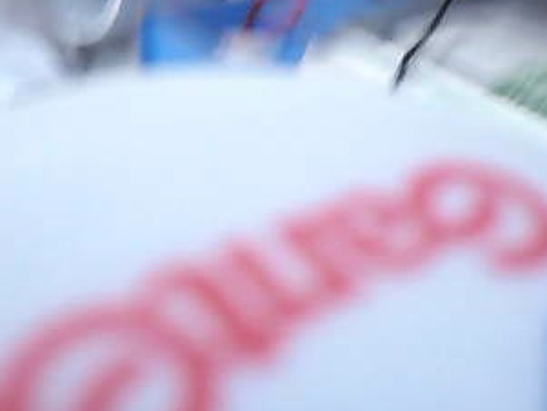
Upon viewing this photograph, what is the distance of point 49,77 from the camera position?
22.62 inches

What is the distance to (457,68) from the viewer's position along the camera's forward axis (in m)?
0.39

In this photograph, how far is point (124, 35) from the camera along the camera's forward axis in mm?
585

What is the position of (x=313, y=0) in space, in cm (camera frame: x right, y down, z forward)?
(2.3, -11.9, 47.9)

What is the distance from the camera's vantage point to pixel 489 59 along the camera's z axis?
1.307 ft

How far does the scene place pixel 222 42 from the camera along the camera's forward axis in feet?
1.44

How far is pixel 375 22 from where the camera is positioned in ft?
1.42

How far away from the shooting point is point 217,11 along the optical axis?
47.2 cm

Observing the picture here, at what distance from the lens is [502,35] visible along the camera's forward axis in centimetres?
42.2

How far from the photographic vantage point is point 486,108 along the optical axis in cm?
35.7
